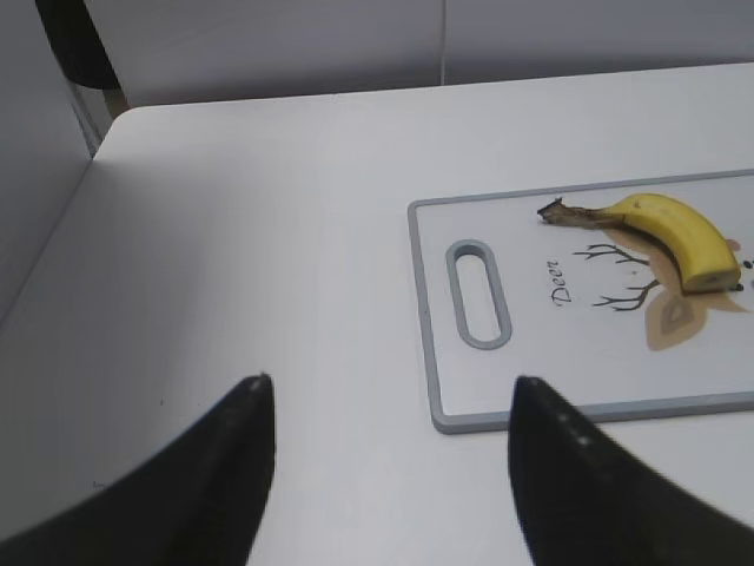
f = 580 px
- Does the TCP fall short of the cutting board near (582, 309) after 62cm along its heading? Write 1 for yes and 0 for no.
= 0
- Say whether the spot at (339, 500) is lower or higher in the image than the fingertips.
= lower
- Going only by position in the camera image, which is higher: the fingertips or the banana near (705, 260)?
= the banana near (705, 260)
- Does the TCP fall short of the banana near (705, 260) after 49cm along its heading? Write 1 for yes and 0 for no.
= 0
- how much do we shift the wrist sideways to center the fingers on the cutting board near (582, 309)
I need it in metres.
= right 0.150
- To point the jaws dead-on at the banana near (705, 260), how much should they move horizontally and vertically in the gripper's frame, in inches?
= right 9.3; down 2.9
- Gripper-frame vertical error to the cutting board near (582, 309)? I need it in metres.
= down 0.114
